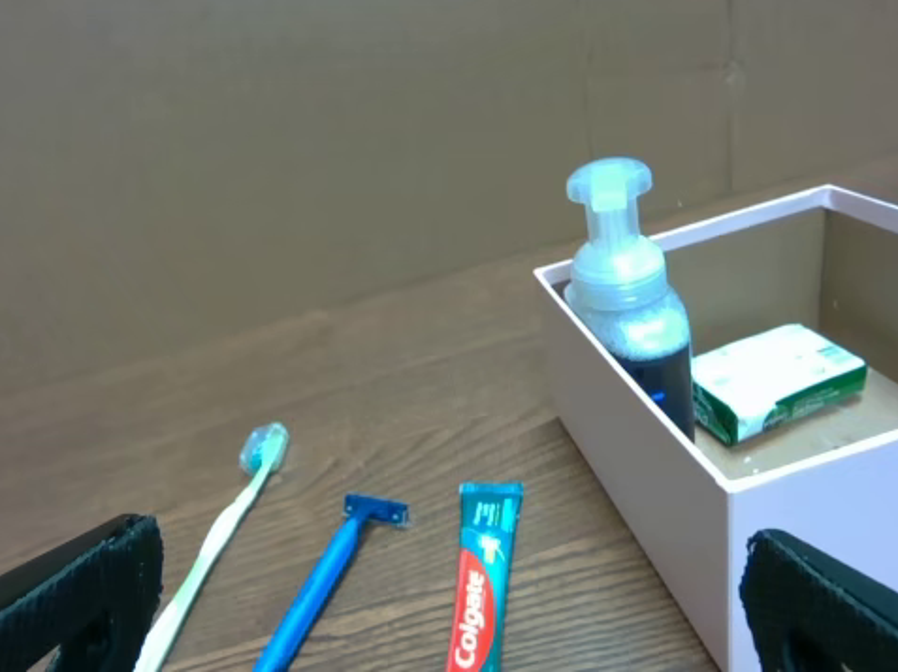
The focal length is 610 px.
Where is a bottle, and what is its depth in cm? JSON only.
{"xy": [625, 304], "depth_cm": 26.9}
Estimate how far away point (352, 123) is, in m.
0.537
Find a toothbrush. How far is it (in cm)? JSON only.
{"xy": [262, 454], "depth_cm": 41.0}
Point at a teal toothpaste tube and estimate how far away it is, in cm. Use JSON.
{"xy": [492, 501], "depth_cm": 33.1}
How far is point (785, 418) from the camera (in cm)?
33.1
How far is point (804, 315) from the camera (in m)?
0.393
